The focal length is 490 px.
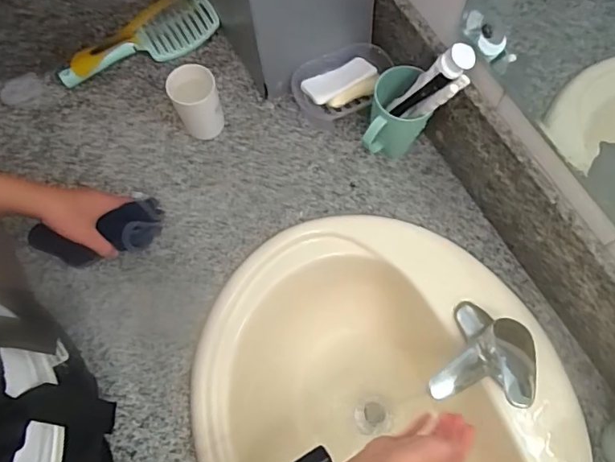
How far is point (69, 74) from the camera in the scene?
75.1 cm

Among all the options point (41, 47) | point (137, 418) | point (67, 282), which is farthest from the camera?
point (41, 47)

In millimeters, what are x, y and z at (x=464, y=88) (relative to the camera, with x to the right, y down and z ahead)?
(189, -171, 586)

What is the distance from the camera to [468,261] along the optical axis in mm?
661

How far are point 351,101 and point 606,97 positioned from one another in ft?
1.337

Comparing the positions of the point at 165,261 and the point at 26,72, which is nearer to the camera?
the point at 165,261

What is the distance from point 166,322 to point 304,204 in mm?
245

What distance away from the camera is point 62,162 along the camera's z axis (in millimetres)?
726

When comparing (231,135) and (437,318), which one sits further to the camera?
(231,135)

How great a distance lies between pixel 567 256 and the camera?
0.561 meters

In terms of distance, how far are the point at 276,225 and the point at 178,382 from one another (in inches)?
9.41

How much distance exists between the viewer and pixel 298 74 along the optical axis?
0.726 m

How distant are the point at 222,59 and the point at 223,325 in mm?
416

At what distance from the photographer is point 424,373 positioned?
2.247ft

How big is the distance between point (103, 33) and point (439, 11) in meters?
0.503

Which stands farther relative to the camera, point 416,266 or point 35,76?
point 35,76

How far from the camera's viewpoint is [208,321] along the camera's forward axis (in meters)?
0.644

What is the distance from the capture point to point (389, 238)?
0.671 m

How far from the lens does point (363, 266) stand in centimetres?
68.2

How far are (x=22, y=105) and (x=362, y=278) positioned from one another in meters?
0.561

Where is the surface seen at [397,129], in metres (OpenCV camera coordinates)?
(0.120, -0.135, 0.648)

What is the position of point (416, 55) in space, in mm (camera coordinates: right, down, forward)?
(148, -235, 658)

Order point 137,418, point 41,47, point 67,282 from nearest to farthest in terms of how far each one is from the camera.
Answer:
point 137,418, point 67,282, point 41,47
